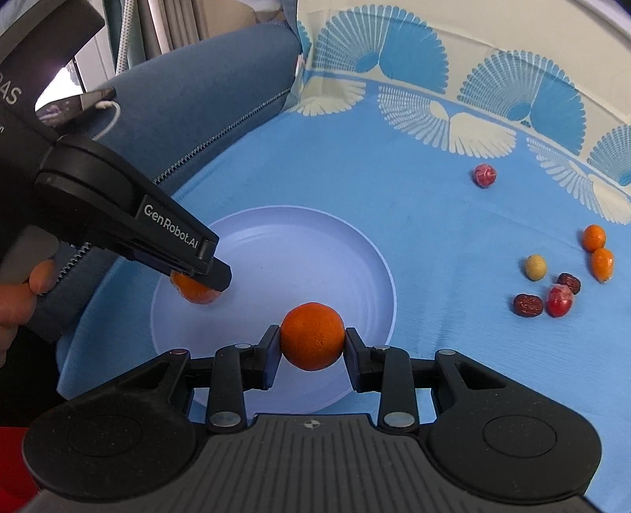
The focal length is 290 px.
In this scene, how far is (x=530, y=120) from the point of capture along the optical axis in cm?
38.4

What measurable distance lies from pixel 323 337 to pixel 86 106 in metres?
0.30

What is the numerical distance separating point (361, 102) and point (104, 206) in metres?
0.53

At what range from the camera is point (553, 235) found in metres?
0.28

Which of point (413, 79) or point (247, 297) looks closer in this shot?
point (247, 297)

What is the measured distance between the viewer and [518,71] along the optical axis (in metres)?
0.34

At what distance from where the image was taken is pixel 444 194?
12.88 inches

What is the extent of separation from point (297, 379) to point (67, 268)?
0.773 ft

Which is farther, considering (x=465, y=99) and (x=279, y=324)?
(x=465, y=99)

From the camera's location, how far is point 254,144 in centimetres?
39.2

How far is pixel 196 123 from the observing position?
0.33 meters

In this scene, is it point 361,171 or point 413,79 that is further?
point 413,79

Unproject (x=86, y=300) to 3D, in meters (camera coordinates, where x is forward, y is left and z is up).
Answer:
(0.225, 0.221, -0.035)

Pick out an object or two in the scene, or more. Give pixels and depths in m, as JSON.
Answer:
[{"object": "wrapped red fruit", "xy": [559, 300], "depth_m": 0.208}, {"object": "bare orange", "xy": [312, 341], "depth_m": 0.123}]

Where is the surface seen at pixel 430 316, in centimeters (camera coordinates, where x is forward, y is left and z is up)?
(23.1, -9.7, -4.3)

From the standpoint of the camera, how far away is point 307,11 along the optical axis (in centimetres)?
42.4

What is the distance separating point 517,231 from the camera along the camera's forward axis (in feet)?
0.94

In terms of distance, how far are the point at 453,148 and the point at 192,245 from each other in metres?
0.42
